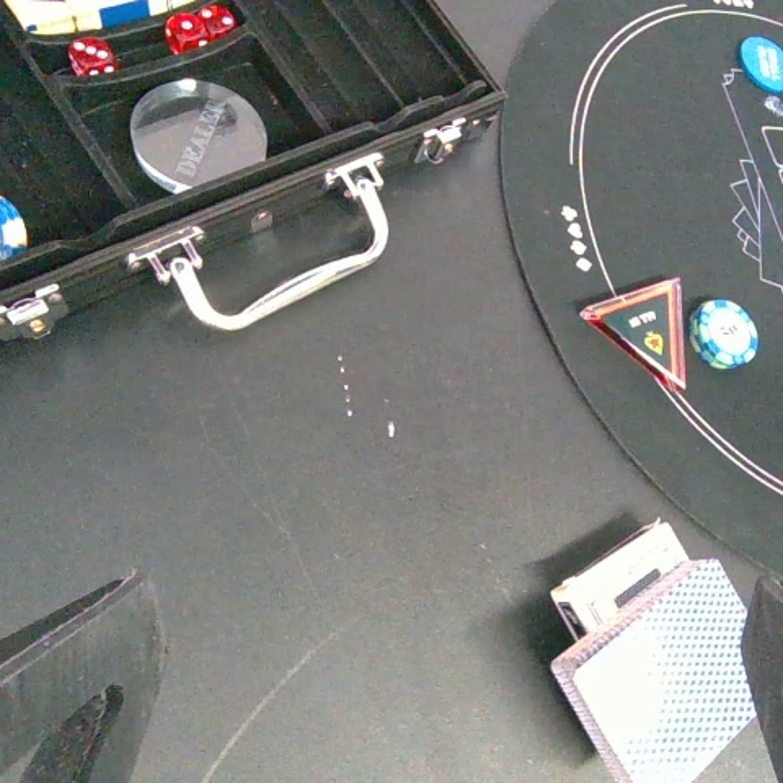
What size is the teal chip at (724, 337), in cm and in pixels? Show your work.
Real size: about 4.2 cm
Edge pixels: (724, 300), (724, 369)
Size in the image = 369 - 300 = 69 px
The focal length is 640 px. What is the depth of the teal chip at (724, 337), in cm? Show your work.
Depth = focal length * real size / size in the image = 640 * 4.2 / 69 = 39.0 cm
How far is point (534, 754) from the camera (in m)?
0.272
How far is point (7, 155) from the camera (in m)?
0.269
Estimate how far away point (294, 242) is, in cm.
31.1
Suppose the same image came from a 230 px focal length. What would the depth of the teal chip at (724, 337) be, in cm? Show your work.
Depth = focal length * real size / size in the image = 230 * 4.2 / 69 = 14.0 cm
